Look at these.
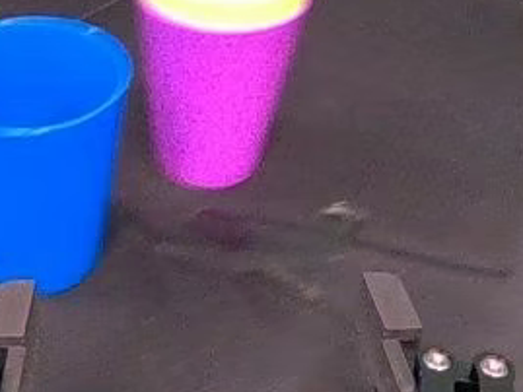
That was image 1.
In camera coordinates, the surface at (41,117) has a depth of eleven inches.
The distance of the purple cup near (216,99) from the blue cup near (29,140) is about three inches.
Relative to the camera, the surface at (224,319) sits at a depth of eleven inches.
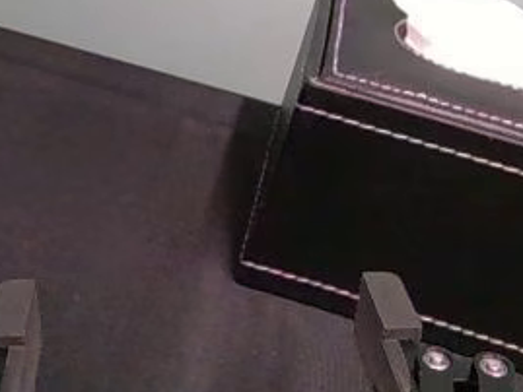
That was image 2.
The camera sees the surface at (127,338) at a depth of eleven inches.
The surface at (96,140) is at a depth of fourteen inches.
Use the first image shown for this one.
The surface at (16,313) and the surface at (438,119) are ten inches apart.
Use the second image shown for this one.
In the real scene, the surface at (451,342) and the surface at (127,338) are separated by five inches, point to point.
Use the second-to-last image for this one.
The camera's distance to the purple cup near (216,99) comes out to eleven inches.
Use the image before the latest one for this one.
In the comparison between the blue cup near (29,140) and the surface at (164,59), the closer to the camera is the blue cup near (29,140).
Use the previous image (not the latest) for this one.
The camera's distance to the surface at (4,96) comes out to ten inches.
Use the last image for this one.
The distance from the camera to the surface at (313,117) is ten inches.
